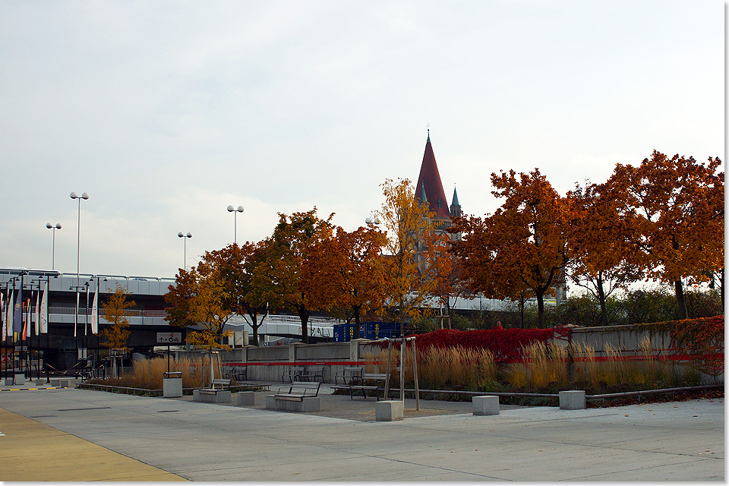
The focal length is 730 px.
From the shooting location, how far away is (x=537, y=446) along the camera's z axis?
31.4 ft

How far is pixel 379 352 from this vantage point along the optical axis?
86.1 feet

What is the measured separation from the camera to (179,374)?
88.7ft

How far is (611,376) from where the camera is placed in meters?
17.0

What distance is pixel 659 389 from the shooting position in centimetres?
1552

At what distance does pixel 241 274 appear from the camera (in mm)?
45656

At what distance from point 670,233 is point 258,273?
904 inches

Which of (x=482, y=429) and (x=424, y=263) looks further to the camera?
(x=424, y=263)

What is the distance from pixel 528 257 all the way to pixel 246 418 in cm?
1619

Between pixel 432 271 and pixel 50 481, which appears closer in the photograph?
pixel 50 481

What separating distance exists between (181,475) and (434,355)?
1418cm

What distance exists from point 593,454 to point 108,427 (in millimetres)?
9918

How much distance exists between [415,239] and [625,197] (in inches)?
371

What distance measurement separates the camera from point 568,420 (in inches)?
512

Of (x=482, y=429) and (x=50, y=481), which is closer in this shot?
(x=50, y=481)

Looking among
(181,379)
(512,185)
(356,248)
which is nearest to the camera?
(181,379)

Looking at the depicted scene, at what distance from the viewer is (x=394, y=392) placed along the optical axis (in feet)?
70.7

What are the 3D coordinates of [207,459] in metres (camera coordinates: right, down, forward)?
(-2.07, 2.85, 9.58)

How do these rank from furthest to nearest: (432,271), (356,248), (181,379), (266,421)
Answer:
(432,271)
(356,248)
(181,379)
(266,421)

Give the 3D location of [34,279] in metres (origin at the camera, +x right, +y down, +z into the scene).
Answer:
(-32.27, 3.60, 71.06)

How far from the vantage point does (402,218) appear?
105 feet

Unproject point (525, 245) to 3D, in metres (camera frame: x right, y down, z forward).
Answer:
(6.50, 0.11, 29.41)

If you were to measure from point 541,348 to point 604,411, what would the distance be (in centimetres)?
515
